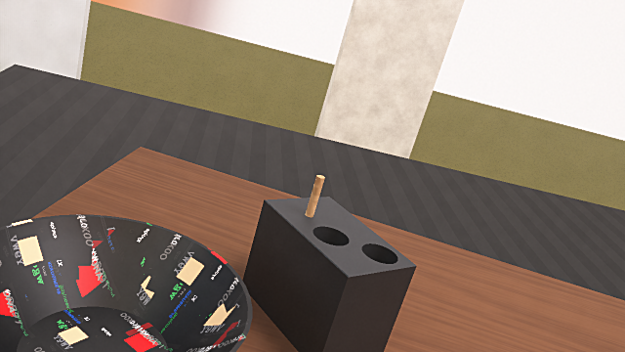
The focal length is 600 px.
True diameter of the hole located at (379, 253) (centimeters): 2.4
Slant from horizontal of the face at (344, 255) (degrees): 0
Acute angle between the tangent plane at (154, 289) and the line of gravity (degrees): 43
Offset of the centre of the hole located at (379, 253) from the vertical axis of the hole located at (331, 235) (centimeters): 3.3
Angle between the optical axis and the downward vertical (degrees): 69
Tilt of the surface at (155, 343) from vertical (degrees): 90
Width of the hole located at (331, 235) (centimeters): 2.4
